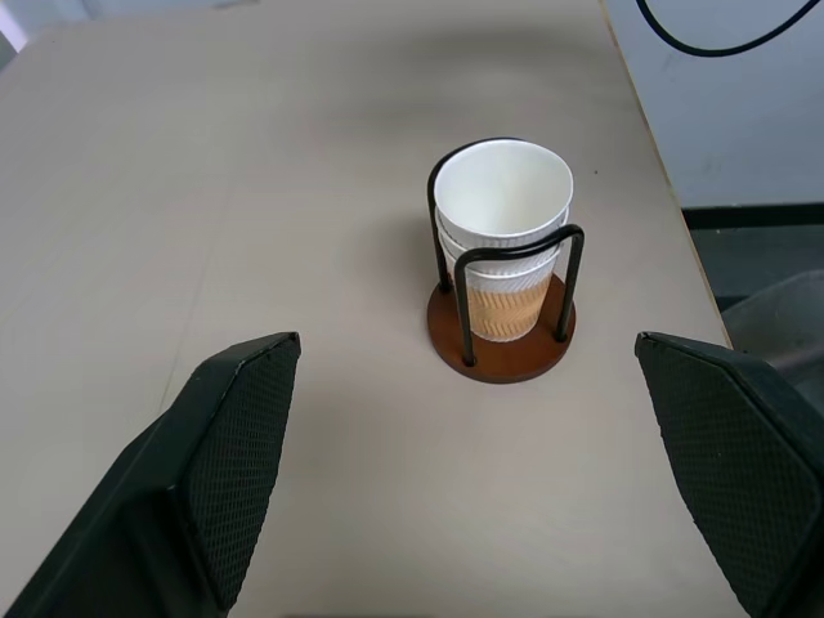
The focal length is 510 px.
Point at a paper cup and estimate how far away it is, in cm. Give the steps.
Position in the image: (502, 189)
Edges: (434, 194), (572, 190)
Span in the image = √((572 - 434)² + (194 - 190)²) = 138 px
Real span ≈ 7.2 cm
Depth = focal length × real span / span in the image = 510 × 7.2 / 138 = 26.6 cm
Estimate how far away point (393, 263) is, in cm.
38.7
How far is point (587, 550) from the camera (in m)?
0.27
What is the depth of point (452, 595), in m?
0.27
